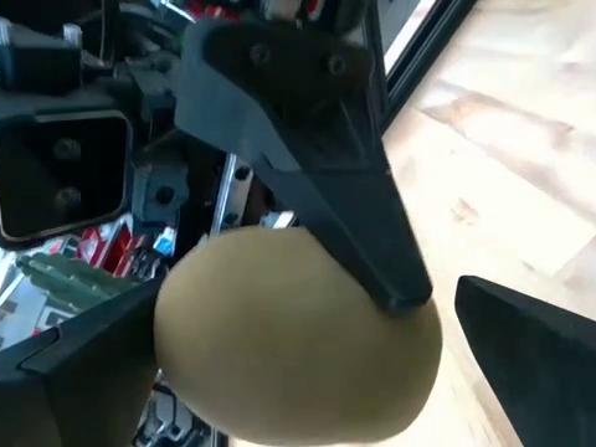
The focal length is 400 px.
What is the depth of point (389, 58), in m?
0.603
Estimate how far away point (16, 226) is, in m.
0.122
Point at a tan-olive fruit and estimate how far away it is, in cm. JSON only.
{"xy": [294, 365], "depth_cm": 8.0}
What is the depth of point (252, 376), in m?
0.080
